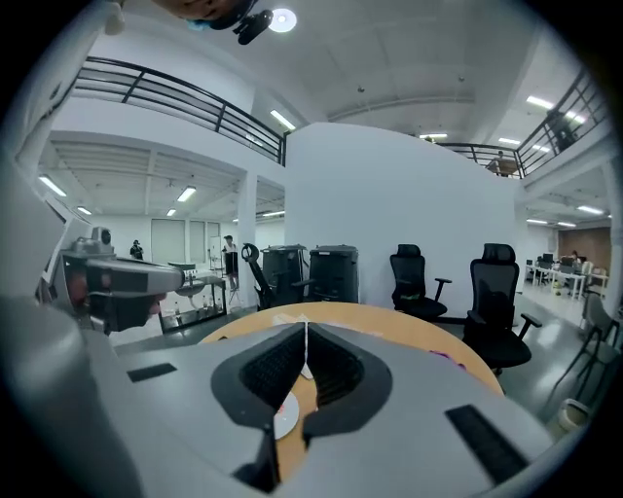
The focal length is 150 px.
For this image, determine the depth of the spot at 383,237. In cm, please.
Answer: 191.7 centimeters
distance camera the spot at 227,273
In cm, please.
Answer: 260.4 centimeters
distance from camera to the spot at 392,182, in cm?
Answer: 180.8 centimeters
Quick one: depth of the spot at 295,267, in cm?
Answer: 200.9 centimeters
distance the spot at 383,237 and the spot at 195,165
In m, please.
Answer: 3.094 meters
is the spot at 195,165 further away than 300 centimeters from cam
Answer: nope
